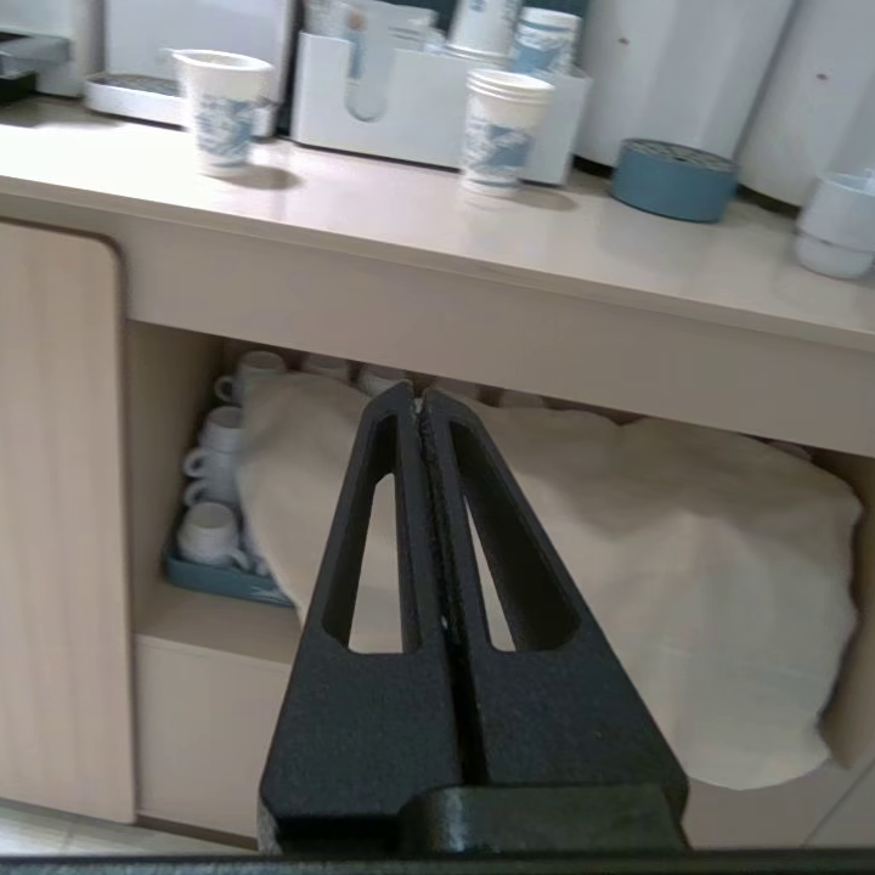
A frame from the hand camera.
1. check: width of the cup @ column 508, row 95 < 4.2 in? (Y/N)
Y.
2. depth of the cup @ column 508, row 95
Around 0.701 m.
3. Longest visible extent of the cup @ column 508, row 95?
Around 0.105 m.
